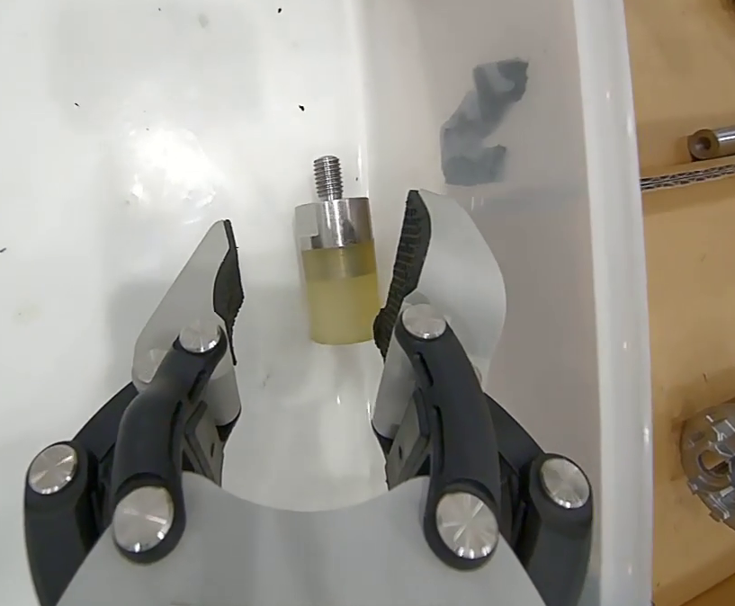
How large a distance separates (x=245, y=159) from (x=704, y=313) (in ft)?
0.727

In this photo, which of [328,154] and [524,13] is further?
[328,154]

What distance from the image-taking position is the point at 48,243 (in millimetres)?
122

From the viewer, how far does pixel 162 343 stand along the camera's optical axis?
87 mm

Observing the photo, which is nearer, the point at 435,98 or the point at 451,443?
the point at 451,443

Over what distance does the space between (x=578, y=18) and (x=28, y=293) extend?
6.24 inches

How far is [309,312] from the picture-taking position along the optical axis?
5.36 inches

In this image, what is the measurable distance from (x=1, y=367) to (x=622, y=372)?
0.530 ft

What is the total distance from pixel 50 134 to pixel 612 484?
167mm

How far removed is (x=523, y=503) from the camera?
75 mm

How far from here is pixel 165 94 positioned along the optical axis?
12.5 centimetres

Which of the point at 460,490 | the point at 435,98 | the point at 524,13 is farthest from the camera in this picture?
the point at 435,98

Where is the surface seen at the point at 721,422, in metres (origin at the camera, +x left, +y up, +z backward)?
(-0.147, -0.051, -0.197)

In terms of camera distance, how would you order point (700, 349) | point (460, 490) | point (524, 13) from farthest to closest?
point (700, 349) → point (524, 13) → point (460, 490)

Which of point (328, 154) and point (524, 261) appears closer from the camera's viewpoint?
point (524, 261)

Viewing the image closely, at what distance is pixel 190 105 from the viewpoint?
5.04 inches

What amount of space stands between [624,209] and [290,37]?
117 millimetres

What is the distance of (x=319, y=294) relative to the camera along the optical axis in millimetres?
130

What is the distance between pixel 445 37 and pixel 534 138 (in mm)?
49

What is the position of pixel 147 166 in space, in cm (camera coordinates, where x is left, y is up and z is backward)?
(7.1, 4.1, -12.7)

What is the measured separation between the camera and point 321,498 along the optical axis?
16.0 centimetres

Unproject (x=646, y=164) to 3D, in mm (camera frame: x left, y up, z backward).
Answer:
(-124, 61, -195)

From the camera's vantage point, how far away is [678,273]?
20.8 centimetres
